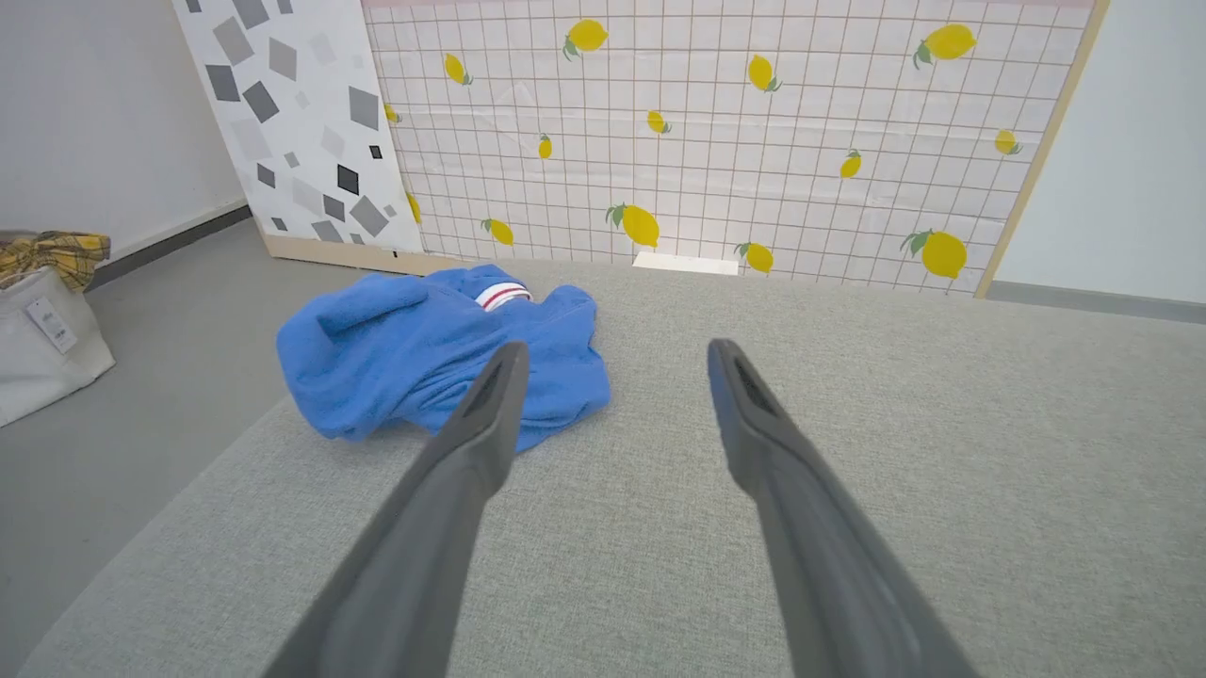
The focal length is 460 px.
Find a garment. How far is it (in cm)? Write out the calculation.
Pixel: (387, 345)
Endpoints: (279, 358), (600, 358)
Span in pixels = 600 - 279 = 321 px
Real span: about 19.8 cm
Distance from the camera = focal length * real span / span in pixels = 460 * 19.8 / 321 = 28.4 cm
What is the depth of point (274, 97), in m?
1.081
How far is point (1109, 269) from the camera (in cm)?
95.7
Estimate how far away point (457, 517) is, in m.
0.072
